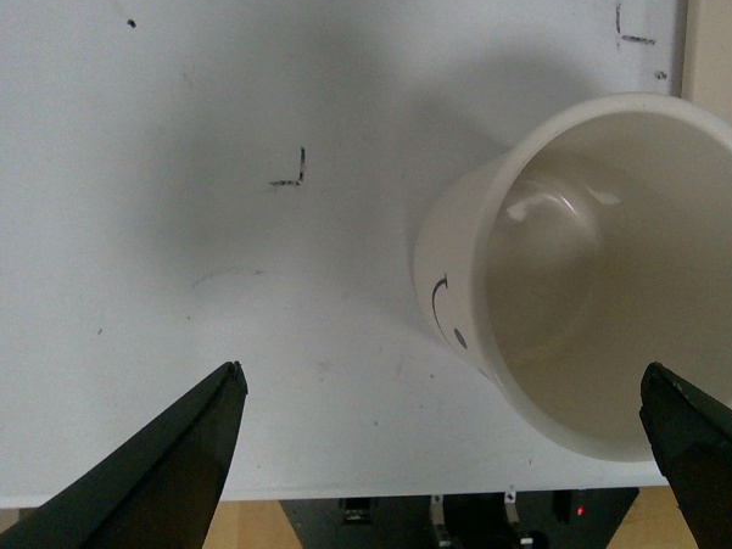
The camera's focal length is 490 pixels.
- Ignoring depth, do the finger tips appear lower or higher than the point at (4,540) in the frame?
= higher
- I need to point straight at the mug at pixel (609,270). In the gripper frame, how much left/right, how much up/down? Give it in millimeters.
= right by 82, down by 33
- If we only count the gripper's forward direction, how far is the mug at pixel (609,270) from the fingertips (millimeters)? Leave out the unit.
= 94
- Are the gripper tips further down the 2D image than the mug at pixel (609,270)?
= yes
